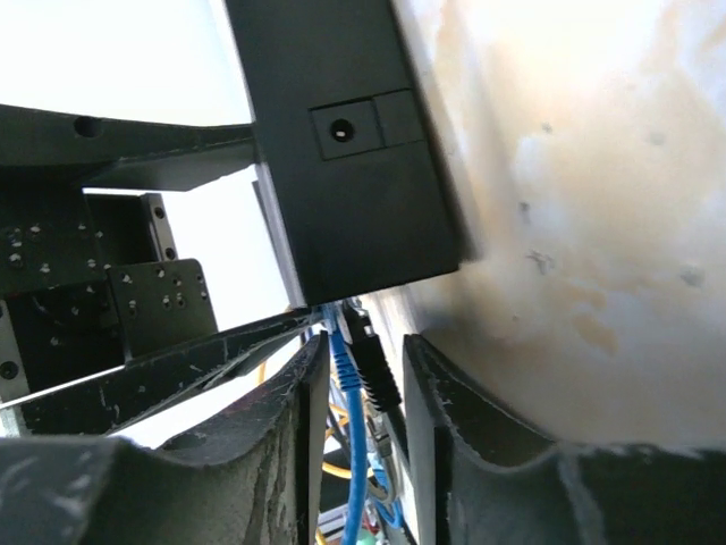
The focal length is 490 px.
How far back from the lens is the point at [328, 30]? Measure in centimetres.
8.5 cm

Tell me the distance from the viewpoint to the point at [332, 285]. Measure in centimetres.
8.7 cm

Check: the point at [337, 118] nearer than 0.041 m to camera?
nope

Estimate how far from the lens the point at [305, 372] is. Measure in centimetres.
10.8 cm

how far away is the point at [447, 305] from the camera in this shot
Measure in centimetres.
11.2 cm

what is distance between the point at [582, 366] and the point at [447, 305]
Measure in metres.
0.049 m

